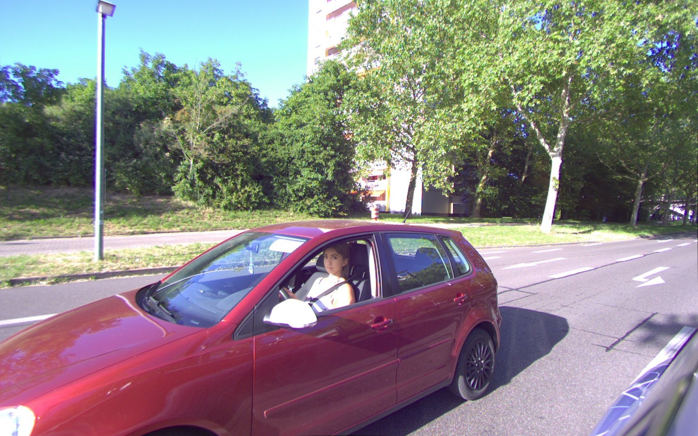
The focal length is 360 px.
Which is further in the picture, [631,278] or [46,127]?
[46,127]

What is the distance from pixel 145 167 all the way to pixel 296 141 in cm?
871

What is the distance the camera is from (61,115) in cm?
2042

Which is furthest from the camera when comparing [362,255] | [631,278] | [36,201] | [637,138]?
[637,138]

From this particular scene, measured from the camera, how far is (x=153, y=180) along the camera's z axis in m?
19.3

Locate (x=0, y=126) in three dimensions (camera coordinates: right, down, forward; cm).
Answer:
(-1696, -414, 1781)

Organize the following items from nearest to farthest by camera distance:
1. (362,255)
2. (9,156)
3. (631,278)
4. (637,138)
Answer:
(362,255) → (631,278) → (9,156) → (637,138)

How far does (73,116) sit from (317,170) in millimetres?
14040

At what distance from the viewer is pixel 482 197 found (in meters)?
35.7

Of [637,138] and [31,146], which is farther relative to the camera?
[637,138]

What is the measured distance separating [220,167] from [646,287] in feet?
61.7

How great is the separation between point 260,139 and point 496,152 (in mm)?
28161

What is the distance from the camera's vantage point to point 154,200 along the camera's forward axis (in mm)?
18399

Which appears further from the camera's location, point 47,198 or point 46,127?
point 46,127

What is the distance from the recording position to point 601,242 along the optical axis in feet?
66.5

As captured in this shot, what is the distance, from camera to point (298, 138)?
23.2 metres

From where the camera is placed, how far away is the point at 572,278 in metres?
8.82

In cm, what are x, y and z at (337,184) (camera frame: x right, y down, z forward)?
(-48, -186, 2380)

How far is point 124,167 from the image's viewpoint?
18279 millimetres

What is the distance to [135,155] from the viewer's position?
1983 centimetres

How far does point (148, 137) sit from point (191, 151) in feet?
9.32

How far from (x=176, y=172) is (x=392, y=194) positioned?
32.9 meters

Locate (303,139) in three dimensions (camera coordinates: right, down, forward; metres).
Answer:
(-2.66, -4.59, 23.12)
